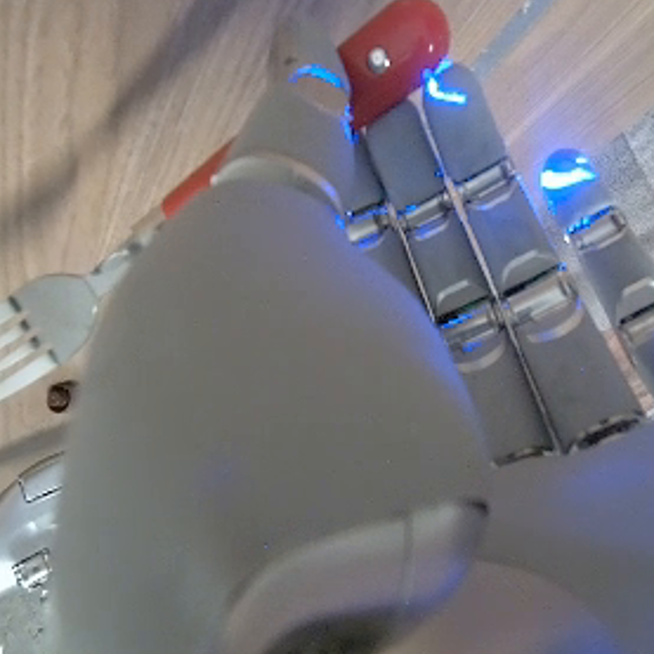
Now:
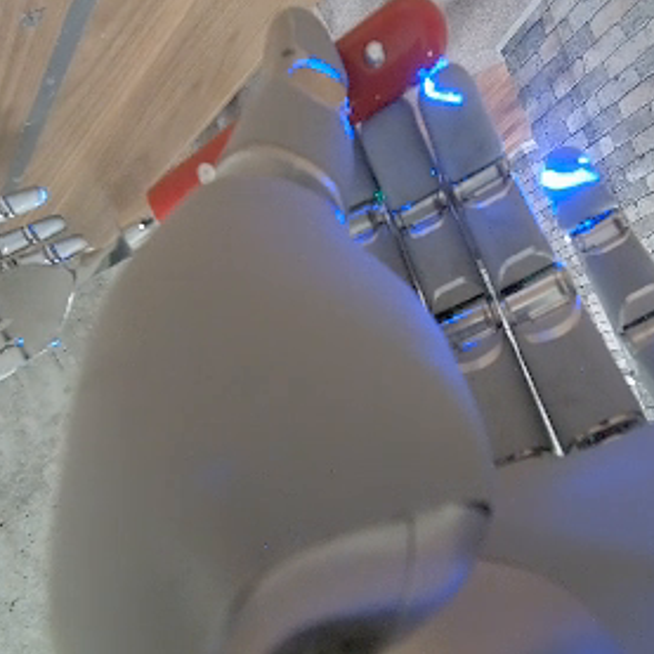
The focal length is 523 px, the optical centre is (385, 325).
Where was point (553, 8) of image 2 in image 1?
out of view
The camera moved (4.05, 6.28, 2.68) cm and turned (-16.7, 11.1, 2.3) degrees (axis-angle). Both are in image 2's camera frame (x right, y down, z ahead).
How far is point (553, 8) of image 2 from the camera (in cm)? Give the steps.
Match in image 1: out of view, so can't triangulate
Depth ≈ 46.2 cm
